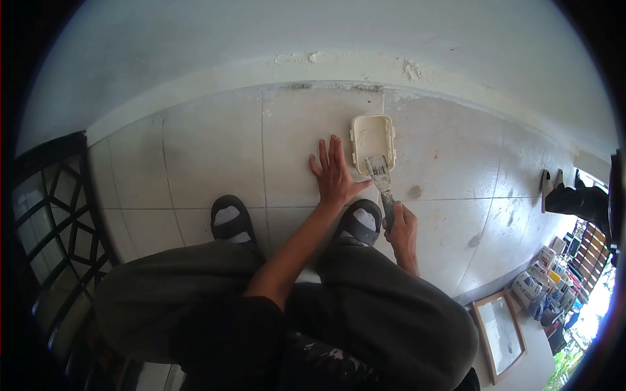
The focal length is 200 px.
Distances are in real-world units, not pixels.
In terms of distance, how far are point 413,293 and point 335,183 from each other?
0.297m

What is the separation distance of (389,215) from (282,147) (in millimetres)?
288

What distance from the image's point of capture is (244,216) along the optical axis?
502 mm

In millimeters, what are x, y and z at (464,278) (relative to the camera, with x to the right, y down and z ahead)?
(764, 411, 785)

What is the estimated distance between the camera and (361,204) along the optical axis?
0.510m

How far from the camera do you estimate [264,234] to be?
0.539 meters

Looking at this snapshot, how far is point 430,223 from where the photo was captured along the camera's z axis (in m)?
0.624

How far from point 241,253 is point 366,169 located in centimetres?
34.1

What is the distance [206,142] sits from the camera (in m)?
0.440

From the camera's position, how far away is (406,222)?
36.4 centimetres

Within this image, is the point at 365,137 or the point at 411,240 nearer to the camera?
the point at 411,240

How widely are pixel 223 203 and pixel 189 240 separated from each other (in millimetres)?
214

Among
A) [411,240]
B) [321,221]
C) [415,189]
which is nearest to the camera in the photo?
[411,240]

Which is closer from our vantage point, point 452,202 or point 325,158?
point 325,158

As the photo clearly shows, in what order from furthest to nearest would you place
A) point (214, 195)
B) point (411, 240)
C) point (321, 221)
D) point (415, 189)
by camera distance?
point (415, 189) > point (214, 195) > point (321, 221) > point (411, 240)

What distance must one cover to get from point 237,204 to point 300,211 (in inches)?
6.51

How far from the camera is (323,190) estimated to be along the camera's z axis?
1.544 feet

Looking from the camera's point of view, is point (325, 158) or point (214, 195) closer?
point (325, 158)

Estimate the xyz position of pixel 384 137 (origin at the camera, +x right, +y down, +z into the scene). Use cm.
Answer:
(16.0, -15.1, 45.0)

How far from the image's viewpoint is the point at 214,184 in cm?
48.3

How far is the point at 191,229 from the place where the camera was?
52.2 cm

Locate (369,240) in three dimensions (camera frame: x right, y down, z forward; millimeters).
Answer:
(134, 106, 508)

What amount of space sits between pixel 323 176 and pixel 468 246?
2.485ft
